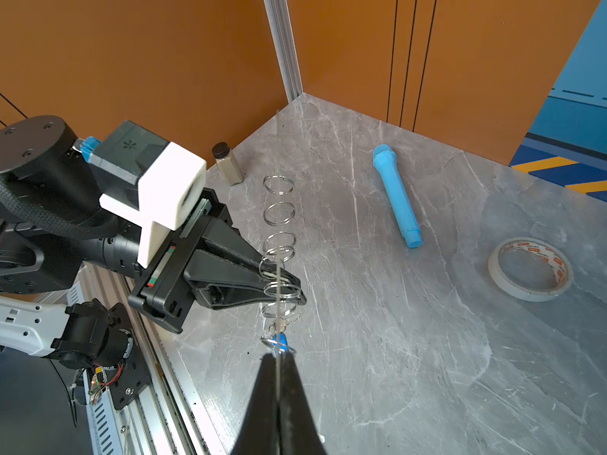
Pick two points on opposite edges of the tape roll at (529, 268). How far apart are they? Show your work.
Actual size ≈ 9.8 cm
Edge pixels: (516, 297), (544, 242)
Size in the image = √((544 − 516)² + (297 − 242)²) = 62 px
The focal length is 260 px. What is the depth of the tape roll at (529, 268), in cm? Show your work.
Depth = focal length × actual size / size in the image = 260 × 9.8 / 62 = 41.1 cm
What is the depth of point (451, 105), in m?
0.53
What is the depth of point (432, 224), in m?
0.49
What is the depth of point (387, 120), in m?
0.67
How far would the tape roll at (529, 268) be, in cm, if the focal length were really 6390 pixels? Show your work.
Depth = focal length × actual size / size in the image = 6390 × 9.8 / 62 = 1010.0 cm
